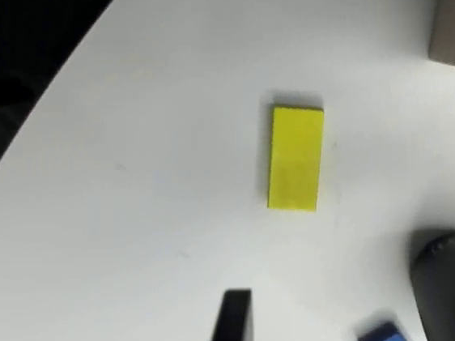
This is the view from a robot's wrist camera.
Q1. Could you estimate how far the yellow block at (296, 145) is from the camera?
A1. 34.2 centimetres

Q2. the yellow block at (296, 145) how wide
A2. 2.9 centimetres

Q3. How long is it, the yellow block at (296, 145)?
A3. 5.8 centimetres

